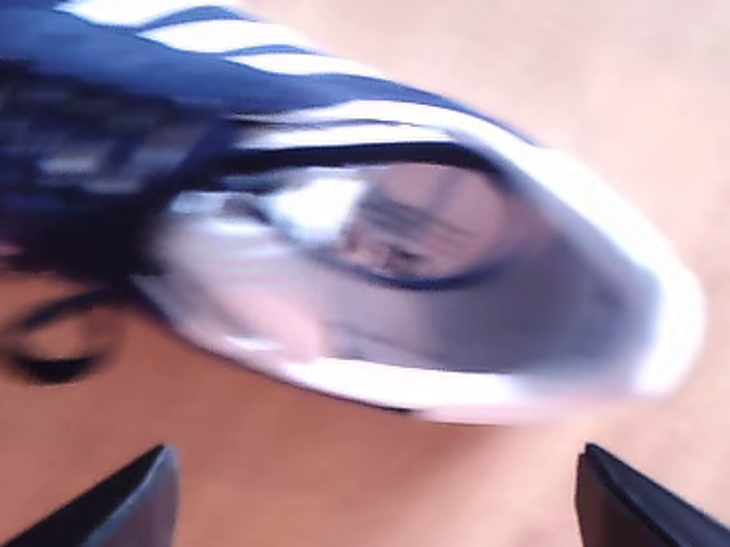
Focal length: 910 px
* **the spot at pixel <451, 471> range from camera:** 12.1 in
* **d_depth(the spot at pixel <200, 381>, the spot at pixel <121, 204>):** 3.2 in
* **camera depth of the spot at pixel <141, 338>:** 12.1 in
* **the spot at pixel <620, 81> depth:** 12.2 in
